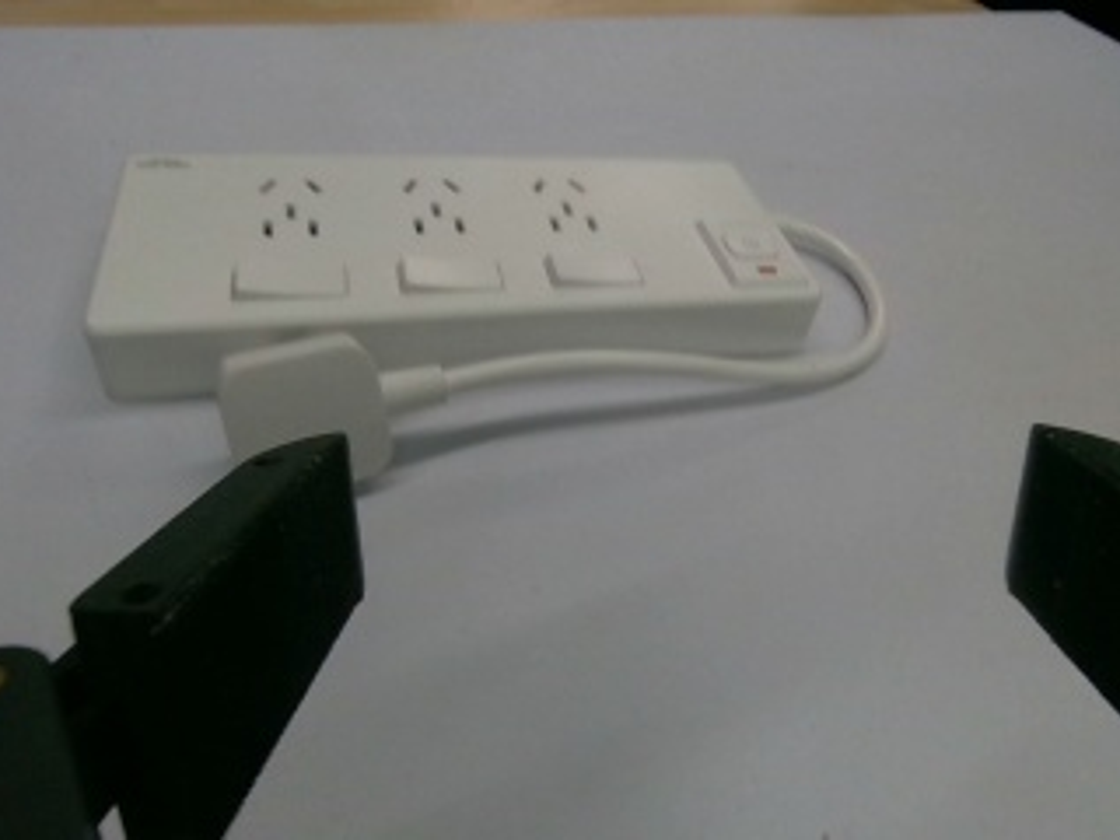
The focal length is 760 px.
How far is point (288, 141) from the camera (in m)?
0.30
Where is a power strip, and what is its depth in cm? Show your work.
Pixel: (453, 257)
Endpoints: (99, 278), (810, 278)
Apparent size = 810 - 99 = 711 px
Real size ≈ 20.9 cm
Distance from the camera = focal length · real size / apparent size = 760 · 20.9 / 711 = 22.3 cm
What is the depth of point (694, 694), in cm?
17.4
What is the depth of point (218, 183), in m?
0.24
